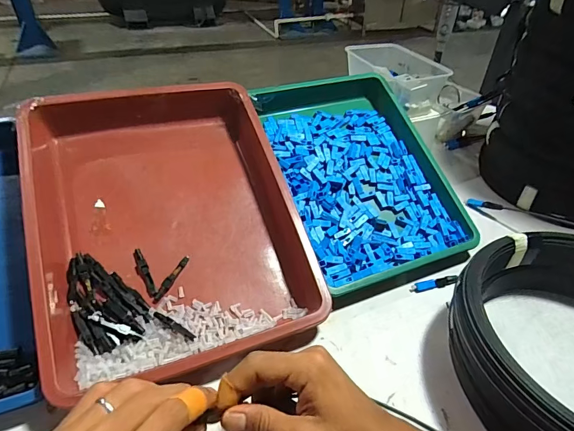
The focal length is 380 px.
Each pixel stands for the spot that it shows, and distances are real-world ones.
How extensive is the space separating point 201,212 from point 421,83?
428mm

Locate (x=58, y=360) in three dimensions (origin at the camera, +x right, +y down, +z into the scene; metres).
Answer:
(-0.198, 0.127, 0.344)

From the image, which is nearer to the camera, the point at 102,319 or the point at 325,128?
the point at 102,319

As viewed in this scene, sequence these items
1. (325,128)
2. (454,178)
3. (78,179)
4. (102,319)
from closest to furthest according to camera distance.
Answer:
1. (102,319)
2. (78,179)
3. (325,128)
4. (454,178)

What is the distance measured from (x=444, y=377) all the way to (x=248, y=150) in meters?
0.368

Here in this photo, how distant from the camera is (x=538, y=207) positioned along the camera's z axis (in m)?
0.589

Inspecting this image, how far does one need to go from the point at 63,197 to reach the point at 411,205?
1.438 feet

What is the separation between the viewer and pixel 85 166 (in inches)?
19.37

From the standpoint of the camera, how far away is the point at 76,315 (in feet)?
1.291

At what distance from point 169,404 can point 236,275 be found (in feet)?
0.747

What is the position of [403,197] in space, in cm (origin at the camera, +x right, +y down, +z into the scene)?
(16.8, -2.6, 54.1)

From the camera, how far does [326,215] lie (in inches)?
19.67

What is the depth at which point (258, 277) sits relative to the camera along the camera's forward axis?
454 mm

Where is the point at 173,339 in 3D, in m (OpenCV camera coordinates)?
(-0.116, 0.128, 0.400)

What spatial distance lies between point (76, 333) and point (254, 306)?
0.579ft

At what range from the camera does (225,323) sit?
41.7cm

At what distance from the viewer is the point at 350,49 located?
684 mm

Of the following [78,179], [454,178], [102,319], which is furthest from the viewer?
[454,178]

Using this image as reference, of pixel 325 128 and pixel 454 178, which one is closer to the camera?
pixel 325 128

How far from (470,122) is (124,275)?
0.673 meters

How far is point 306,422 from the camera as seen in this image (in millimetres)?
250

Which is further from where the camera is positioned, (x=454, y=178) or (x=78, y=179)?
(x=454, y=178)

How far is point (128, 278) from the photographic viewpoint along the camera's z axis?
0.428 m
